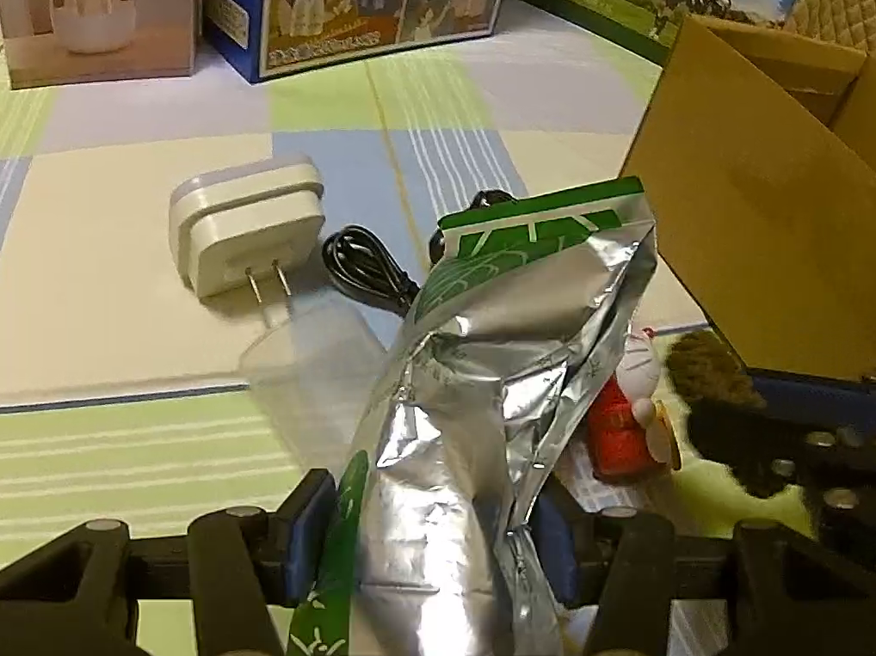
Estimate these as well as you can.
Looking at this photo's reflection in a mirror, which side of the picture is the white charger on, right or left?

right

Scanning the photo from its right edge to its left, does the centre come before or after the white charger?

before

